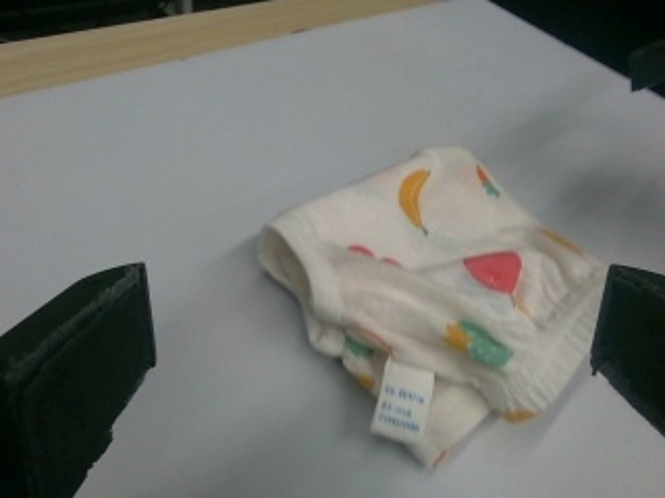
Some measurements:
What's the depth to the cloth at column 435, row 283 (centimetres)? Roughly 18.6 centimetres from the viewpoint.
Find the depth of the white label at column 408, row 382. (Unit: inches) Roughly 6.8 inches.
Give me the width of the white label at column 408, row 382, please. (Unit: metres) Roughly 0.020 metres.
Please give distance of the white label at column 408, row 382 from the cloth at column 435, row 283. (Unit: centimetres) It's about 4.2 centimetres.
